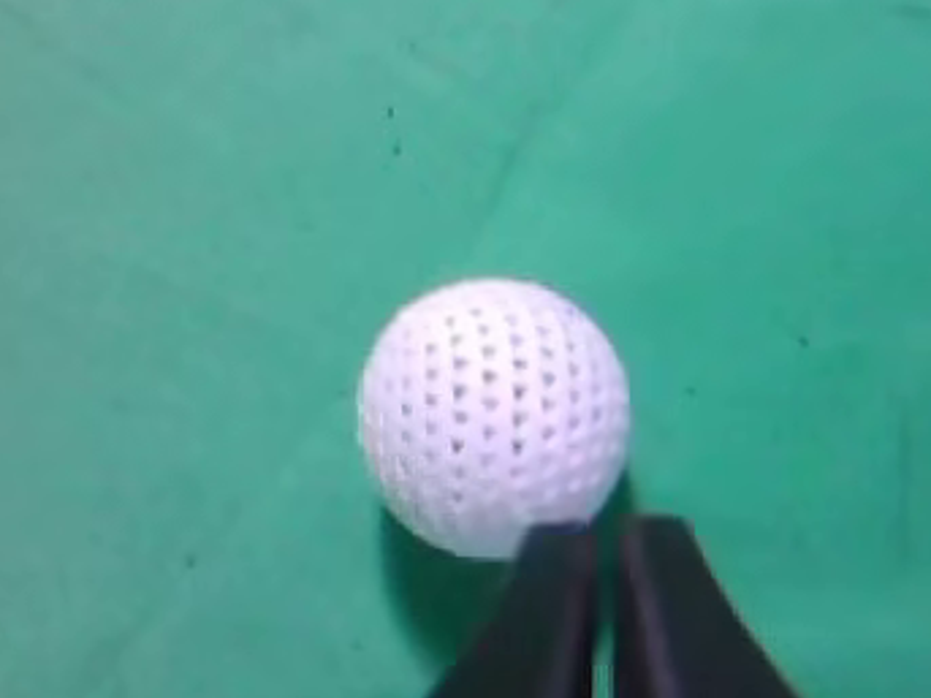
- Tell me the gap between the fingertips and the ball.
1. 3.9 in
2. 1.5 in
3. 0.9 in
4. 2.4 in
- 4
